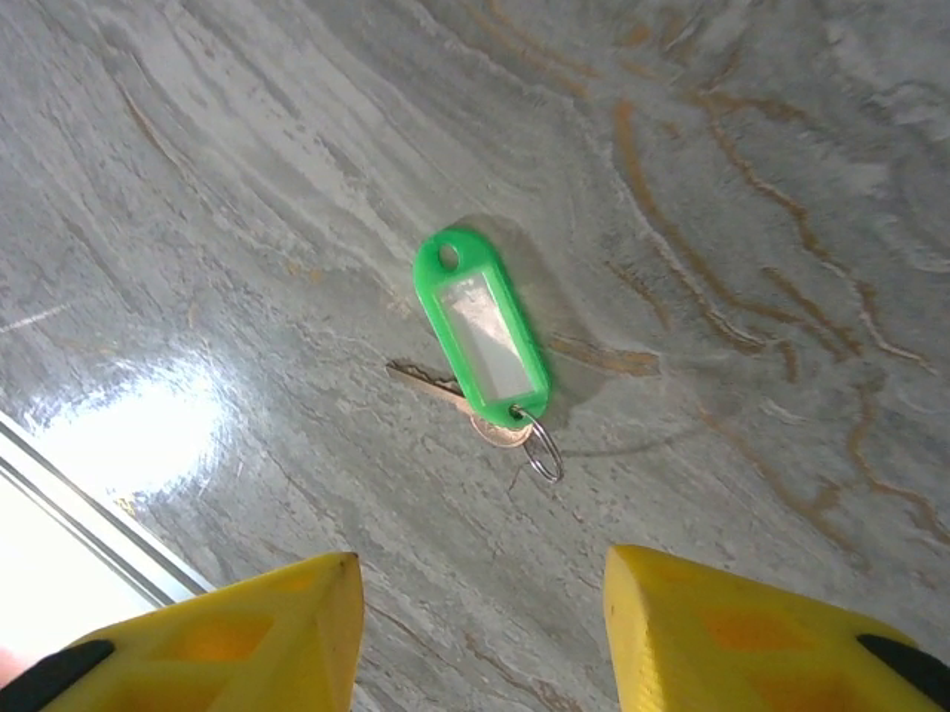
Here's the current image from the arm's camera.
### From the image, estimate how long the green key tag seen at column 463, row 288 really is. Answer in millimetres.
48mm

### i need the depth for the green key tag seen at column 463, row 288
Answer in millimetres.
133mm

